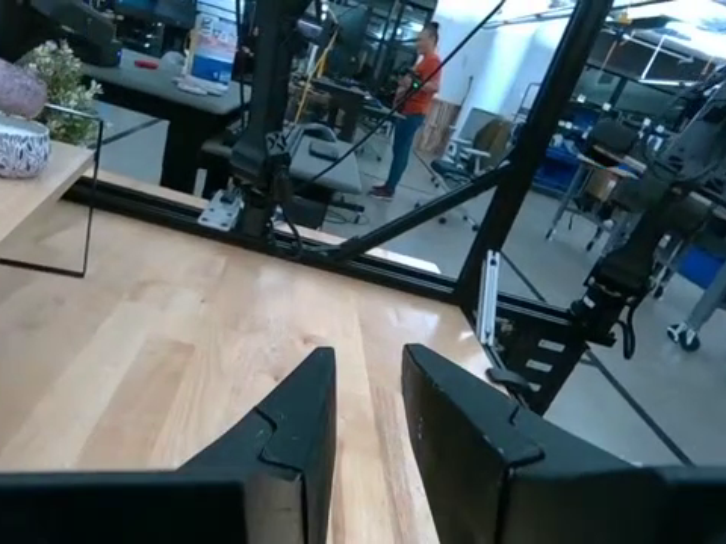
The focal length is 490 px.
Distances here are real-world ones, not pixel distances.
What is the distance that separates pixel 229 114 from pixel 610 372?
2821 millimetres

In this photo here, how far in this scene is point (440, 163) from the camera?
498.6 centimetres

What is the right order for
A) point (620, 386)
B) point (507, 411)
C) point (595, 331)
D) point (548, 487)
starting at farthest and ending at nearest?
point (620, 386)
point (595, 331)
point (507, 411)
point (548, 487)

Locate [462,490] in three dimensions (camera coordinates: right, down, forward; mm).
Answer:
(15, 33, 75)

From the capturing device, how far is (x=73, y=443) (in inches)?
13.12

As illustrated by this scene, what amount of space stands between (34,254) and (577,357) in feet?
2.76

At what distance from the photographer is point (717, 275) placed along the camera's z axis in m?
3.85

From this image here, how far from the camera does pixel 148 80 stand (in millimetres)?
1049

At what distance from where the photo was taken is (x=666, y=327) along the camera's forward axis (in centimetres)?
421.2

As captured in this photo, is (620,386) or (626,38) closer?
(620,386)

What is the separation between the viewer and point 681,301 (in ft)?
16.56

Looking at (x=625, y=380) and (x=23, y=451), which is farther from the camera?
(x=625, y=380)

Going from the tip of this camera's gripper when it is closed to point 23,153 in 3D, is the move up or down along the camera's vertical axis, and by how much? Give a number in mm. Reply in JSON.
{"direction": "up", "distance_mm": 109}

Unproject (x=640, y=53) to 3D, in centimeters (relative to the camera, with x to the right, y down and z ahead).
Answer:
(255.8, -202.6, 475.9)

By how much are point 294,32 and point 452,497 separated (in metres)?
0.66

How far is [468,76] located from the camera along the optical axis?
4735 millimetres

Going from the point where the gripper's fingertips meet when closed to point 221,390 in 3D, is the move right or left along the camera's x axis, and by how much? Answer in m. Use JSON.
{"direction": "left", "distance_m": 0.131}

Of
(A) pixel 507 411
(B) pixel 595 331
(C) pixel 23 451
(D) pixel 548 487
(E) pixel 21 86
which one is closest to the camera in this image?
(D) pixel 548 487

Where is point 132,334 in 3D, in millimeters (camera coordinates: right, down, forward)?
(-229, 62, 466)

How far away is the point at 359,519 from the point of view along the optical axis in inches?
14.37

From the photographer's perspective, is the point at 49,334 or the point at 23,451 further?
the point at 49,334

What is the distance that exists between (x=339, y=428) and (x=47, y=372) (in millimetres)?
257

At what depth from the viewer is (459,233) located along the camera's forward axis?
12.971 feet

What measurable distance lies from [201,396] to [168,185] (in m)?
0.79

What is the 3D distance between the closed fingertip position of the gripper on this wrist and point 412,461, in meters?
0.37

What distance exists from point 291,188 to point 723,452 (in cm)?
282.6

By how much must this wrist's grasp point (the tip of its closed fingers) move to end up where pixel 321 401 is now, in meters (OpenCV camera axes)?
(-0.007, 0.000, -0.033)
